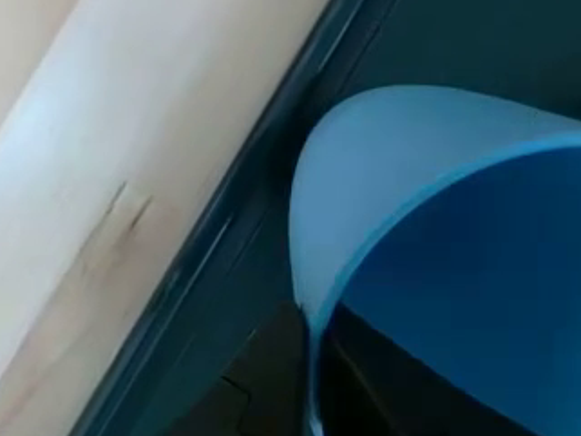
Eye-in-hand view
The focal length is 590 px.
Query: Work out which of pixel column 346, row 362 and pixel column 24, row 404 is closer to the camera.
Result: pixel column 346, row 362
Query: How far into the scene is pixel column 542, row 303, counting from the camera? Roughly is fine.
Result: 15 cm
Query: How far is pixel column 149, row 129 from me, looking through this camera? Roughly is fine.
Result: 21 cm
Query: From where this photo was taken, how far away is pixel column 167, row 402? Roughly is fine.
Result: 22 cm
